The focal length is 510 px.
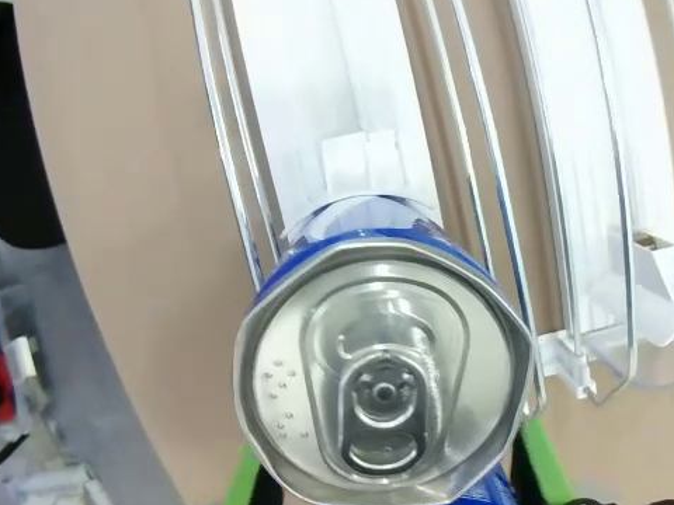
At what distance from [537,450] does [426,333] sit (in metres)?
0.059

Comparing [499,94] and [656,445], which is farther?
[656,445]

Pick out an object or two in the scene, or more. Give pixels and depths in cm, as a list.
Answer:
- blue can [385, 375]: 8.1 cm

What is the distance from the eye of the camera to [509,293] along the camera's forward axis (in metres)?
0.221

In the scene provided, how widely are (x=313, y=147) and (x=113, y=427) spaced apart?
51.48 inches

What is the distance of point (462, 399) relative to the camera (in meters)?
0.083

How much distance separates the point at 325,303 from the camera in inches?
3.12

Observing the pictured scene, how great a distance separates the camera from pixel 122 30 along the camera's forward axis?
0.201 meters

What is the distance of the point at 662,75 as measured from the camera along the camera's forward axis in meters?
0.200

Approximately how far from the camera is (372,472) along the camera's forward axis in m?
0.083

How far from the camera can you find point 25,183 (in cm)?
71.5

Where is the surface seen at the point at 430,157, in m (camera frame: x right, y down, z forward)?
(0.039, -0.040, 0.209)

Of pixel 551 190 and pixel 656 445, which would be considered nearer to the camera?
pixel 551 190

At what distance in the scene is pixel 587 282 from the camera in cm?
21.4

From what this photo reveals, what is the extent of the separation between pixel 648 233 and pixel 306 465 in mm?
200

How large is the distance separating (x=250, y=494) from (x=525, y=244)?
16.1 centimetres

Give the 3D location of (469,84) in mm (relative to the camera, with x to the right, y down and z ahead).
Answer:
(55, -73, 204)
